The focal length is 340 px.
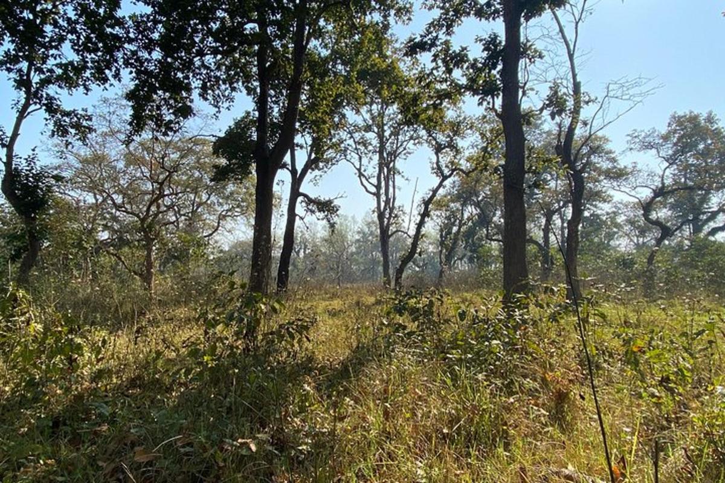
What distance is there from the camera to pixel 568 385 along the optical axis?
2.63m

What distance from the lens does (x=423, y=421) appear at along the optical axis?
2.31 m

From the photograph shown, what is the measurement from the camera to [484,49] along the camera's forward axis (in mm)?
6855

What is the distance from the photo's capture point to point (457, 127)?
43.4 feet

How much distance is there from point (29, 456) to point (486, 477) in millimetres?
2561

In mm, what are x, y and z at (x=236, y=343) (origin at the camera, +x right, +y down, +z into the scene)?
(-1185, 958, 3184)

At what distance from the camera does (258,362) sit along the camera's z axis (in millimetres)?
2926

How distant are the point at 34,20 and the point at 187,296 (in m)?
5.41

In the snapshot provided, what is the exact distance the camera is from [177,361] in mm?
3219

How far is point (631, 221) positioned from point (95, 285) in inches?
1546

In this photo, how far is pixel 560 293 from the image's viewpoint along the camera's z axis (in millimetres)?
3352

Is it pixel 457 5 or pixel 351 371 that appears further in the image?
pixel 457 5

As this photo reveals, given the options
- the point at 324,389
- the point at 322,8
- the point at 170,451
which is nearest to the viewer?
the point at 170,451

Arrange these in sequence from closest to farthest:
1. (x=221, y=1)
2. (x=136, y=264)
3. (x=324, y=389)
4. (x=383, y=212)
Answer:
1. (x=324, y=389)
2. (x=221, y=1)
3. (x=136, y=264)
4. (x=383, y=212)

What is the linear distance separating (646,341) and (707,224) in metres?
29.1

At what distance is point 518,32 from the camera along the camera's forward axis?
20.6 ft

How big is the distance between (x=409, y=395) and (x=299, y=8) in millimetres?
6406

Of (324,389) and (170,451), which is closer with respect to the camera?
(170,451)

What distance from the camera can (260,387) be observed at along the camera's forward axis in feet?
8.73

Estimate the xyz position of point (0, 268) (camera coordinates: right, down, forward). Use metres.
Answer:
(-11.26, 0.86, 10.54)

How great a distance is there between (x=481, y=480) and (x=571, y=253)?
9923 mm

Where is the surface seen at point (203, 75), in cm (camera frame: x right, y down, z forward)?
(-307, -321, 654)
